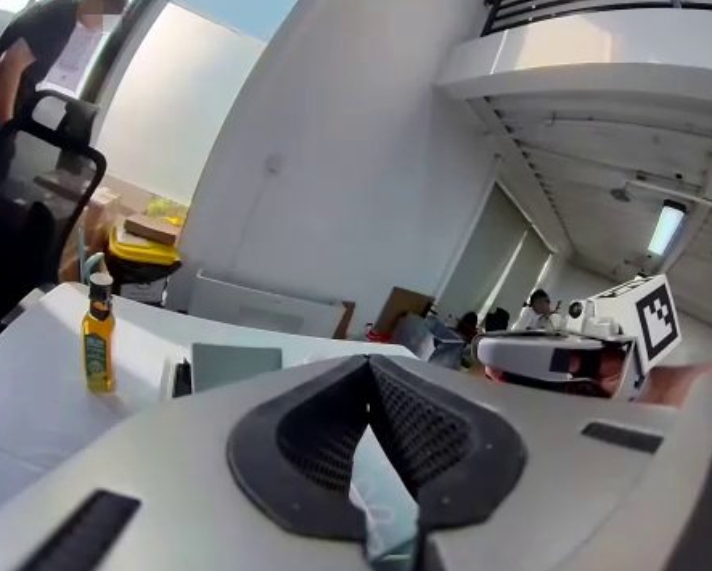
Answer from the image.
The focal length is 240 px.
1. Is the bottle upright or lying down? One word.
Upright
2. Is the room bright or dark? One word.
Bright
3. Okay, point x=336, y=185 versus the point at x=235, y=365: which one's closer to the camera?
Of point x=336, y=185 and the point at x=235, y=365, the camera is closer to the point at x=235, y=365.
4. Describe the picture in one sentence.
A black gripper is seen up close in a bright white room, with a bottle of yellow liquid on a white table to the left, a person near a black chair, and another device with a black-and-white marker on the right.
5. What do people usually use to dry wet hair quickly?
A hair dryer
